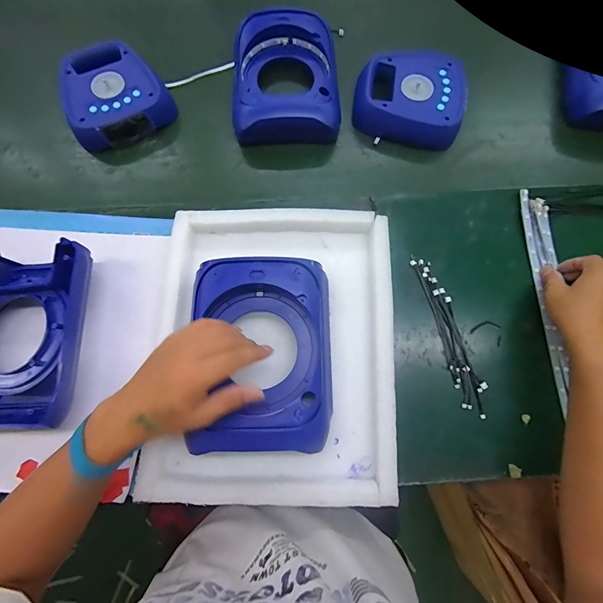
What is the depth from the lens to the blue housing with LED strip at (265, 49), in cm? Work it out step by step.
Opposite edges: (286, 8), (286, 143)
Physical span across the line of sight ≈ 22.6 cm
Span in pixels = 143 − 8 = 135 px
Focal length ≈ 310 px
Depth = focal length × physical span / span in pixels = 310 × 22.6 / 135 = 51.9 cm
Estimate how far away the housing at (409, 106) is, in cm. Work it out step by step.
Opposite edges: (353, 102), (467, 102)
Physical span across the line of sight ≈ 19.4 cm
Span in pixels = 467 − 353 = 114 px
Depth = focal length × physical span / span in pixels = 310 × 19.4 / 114 = 52.8 cm
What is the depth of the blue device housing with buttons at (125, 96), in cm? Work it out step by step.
Opposite edges: (65, 115), (161, 79)
Physical span across the line of sight ≈ 17.1 cm
Span in pixels = √((161 − 65)² + (115 − 79)²) = 103 px
Depth = focal length × physical span / span in pixels = 310 × 17.1 / 103 = 51.5 cm
